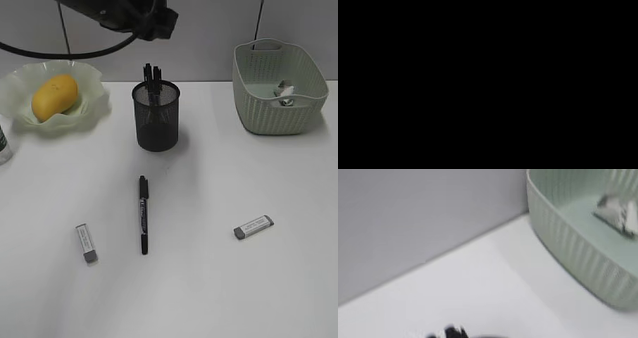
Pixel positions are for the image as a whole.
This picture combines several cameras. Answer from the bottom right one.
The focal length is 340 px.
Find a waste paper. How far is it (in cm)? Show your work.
Pixel: (618, 212)
Opposite edges: (613, 228), (632, 201)
Span in the image = √((632 - 613)² + (228 - 201)²) = 33 px
Actual span ≈ 4.0 cm
Distance = focal length · actual span / span in the image = 340 · 4.0 / 33 = 41.2 cm
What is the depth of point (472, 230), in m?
0.42
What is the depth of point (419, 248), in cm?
38.8
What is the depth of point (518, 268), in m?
0.41
